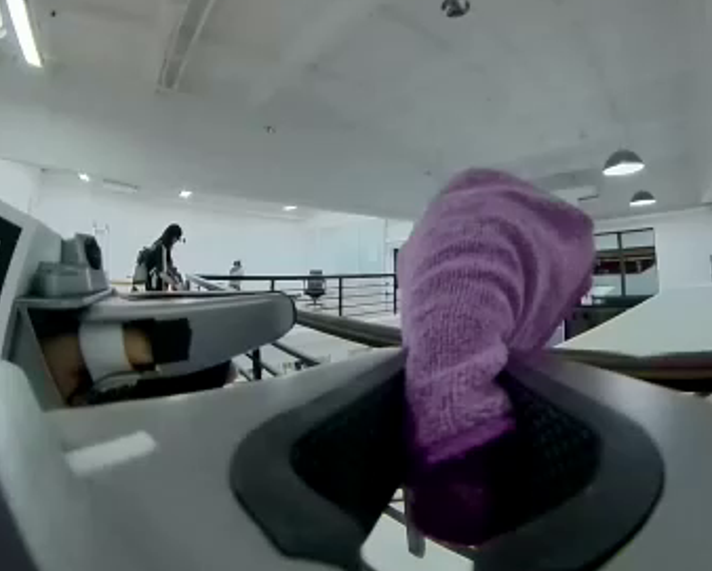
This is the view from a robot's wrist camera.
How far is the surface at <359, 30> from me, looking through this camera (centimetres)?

269

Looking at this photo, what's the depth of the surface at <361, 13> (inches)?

89

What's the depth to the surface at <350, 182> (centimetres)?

554

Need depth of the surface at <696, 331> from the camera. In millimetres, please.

1190

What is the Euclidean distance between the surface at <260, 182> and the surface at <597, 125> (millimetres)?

5432

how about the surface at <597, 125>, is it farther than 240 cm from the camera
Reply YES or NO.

YES.

